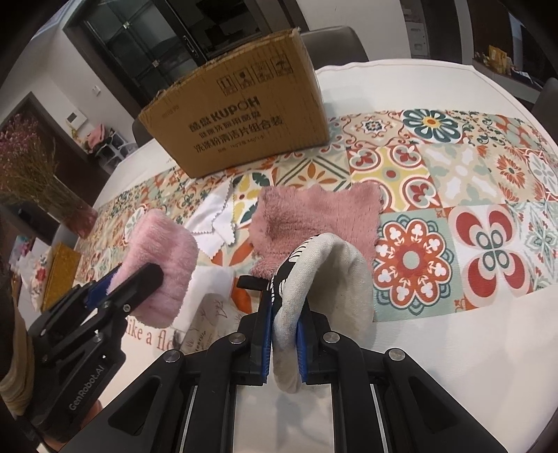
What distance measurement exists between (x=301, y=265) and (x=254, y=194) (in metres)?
0.183

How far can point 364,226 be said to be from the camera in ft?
0.602

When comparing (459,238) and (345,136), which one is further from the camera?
(345,136)

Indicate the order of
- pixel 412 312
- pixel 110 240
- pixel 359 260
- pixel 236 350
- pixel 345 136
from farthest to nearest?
pixel 110 240 → pixel 345 136 → pixel 412 312 → pixel 359 260 → pixel 236 350

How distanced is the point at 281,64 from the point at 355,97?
0.205 m

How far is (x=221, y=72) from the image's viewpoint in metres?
0.172

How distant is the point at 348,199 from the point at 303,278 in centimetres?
13.5

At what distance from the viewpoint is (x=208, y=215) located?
0.266 m

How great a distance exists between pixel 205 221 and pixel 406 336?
0.251m

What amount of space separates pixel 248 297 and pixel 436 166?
247 millimetres

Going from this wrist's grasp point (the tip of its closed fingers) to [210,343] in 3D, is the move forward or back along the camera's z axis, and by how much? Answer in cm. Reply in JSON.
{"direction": "forward", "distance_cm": 3.6}

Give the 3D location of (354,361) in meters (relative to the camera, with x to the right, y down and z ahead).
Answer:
(0.025, 0.042, 0.063)

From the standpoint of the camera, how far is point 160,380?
0.052 m

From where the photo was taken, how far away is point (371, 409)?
42 mm

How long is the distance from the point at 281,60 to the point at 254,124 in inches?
3.60

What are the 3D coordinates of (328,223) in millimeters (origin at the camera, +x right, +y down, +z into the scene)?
(41, -15, 187)

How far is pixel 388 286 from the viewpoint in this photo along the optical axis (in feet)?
0.509

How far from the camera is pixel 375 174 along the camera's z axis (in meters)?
0.209

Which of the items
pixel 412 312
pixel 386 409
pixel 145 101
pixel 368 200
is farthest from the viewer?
pixel 145 101

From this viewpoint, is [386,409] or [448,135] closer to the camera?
[386,409]

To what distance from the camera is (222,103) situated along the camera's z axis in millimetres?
208

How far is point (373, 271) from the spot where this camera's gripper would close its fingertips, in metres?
0.082

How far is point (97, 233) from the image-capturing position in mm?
473

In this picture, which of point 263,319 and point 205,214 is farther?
point 205,214

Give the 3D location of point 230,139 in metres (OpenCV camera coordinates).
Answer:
(-0.069, -0.133, 0.258)

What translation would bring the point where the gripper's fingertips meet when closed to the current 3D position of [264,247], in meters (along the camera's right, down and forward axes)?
(-0.018, -0.029, 0.066)

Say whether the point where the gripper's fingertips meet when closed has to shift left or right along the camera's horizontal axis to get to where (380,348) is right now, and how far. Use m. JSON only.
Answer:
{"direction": "right", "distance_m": 0.073}
